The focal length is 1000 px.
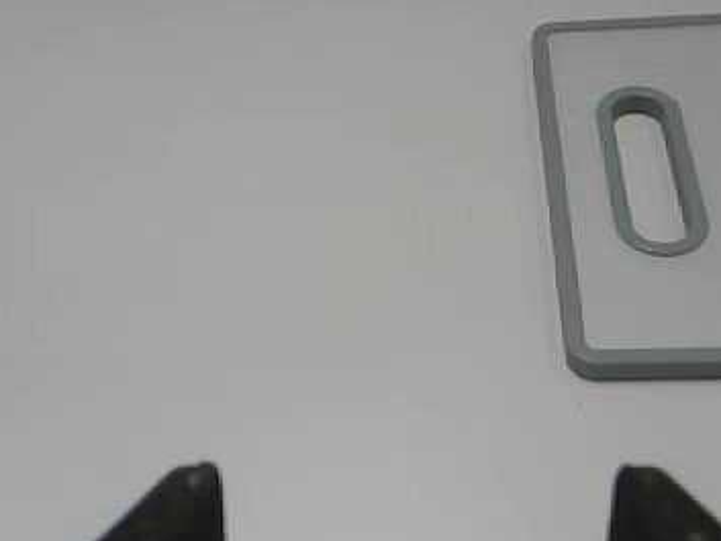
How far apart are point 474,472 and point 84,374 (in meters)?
0.169

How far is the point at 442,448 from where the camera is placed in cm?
38.4

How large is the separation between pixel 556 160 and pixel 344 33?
0.516 feet

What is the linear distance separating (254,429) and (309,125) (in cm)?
17.9

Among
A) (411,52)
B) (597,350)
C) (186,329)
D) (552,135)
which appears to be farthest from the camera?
(411,52)

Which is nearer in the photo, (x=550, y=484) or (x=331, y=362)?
(x=550, y=484)

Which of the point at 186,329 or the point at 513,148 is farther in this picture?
the point at 513,148

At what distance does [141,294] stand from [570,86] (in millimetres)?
234

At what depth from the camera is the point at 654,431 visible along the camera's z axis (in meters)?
0.379

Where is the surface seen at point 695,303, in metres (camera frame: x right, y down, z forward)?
(0.138, 0.013, 0.408)

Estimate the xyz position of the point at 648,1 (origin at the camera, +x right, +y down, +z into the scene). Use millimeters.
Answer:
(159, -149, 552)

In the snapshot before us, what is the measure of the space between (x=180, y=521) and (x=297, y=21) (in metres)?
0.500

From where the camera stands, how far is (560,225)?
44.4cm

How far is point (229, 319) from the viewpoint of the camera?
0.435 m

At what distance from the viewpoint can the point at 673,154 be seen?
46.6cm

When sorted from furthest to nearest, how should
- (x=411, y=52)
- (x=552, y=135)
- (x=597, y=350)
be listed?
(x=411, y=52), (x=552, y=135), (x=597, y=350)

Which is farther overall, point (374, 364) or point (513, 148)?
point (513, 148)

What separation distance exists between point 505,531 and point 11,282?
0.822 ft

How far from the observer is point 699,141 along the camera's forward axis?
0.468 meters

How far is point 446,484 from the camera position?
0.373 metres

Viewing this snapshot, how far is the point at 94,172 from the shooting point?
0.506 metres

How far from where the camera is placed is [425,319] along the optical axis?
425 mm

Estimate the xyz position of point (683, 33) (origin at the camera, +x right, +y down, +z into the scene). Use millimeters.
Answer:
(168, -124, 519)
